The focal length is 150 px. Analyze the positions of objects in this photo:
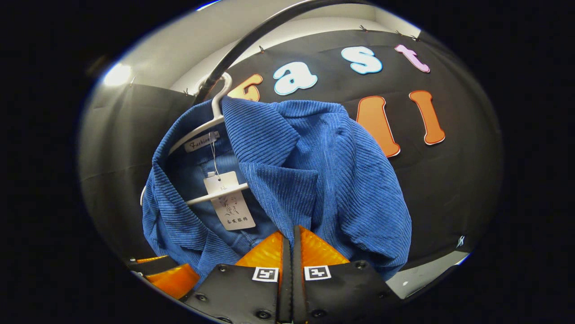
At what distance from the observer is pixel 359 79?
0.518m

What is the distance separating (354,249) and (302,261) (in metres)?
0.115

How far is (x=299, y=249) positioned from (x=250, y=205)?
10.9cm

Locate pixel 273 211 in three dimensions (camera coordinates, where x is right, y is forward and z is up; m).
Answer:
(-0.014, 0.126, -0.048)

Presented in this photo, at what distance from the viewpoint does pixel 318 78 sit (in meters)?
0.593

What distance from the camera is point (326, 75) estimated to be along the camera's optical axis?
575 mm

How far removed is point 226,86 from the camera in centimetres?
15.5

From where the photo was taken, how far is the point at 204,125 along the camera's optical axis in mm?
156

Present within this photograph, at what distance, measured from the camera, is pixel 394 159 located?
526 mm

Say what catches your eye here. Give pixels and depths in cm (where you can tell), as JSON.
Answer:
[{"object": "jacket", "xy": [323, 171], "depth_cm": 15.5}, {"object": "paper tag", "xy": [229, 207], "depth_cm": 17.5}, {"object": "hanger", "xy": [211, 123]}]

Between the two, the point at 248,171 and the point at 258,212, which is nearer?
the point at 248,171

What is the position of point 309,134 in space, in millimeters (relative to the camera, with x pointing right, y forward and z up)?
(25, 167, 42)

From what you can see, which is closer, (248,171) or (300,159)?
(248,171)

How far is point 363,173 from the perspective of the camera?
153 mm

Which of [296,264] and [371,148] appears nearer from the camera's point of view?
[296,264]

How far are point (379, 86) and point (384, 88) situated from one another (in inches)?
1.03

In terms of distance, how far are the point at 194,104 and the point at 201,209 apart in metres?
0.204

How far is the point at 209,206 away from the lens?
17.6cm
